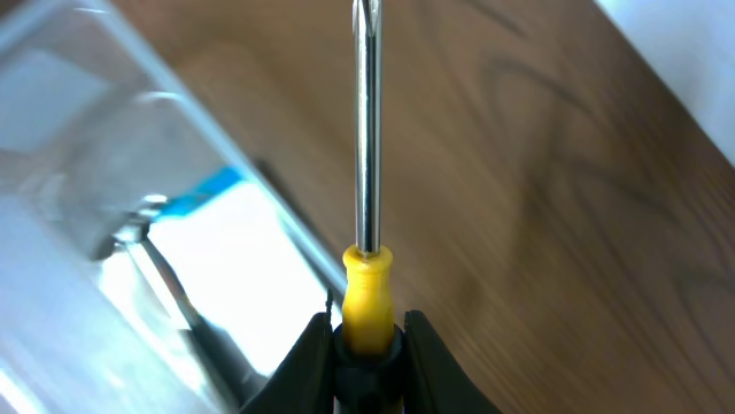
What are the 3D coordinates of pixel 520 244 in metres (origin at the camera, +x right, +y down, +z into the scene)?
(0.132, 0.033, 0.313)

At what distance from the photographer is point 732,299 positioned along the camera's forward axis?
31.5 cm

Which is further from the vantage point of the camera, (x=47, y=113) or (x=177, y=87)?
(x=177, y=87)

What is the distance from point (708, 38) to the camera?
0.281 m

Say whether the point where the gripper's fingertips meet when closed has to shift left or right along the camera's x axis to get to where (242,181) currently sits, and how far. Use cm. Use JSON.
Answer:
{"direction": "left", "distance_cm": 9.1}

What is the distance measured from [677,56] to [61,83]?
1.502ft

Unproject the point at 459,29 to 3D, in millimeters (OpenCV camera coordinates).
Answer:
(81, -148, 311)

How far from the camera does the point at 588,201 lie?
31.3 cm

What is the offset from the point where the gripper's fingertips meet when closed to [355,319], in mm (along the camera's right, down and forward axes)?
(-2, -10, -15)

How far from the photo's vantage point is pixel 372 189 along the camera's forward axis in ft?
0.253

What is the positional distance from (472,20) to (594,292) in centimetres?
25.2

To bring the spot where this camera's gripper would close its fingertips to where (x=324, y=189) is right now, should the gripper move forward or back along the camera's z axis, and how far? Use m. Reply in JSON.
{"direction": "forward", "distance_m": 0.216}

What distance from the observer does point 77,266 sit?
12.18 inches

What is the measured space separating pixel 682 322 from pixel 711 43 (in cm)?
22.6

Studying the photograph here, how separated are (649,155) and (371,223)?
1.113ft

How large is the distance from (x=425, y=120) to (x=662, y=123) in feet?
0.663

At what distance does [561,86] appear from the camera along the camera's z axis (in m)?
0.313

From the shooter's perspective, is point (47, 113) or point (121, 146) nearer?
point (47, 113)

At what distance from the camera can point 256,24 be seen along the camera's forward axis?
0.310 metres

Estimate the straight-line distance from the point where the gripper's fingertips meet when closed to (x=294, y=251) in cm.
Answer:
22.2

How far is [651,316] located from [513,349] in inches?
4.78

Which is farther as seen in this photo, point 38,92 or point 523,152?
point 523,152

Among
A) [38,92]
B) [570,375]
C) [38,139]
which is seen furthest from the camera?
[570,375]

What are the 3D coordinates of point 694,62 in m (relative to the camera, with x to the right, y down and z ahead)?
(0.257, -0.111, 0.288)

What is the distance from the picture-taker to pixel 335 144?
311mm

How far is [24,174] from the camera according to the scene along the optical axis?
309 millimetres

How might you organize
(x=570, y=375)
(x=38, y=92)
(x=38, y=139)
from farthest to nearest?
(x=570, y=375) → (x=38, y=139) → (x=38, y=92)
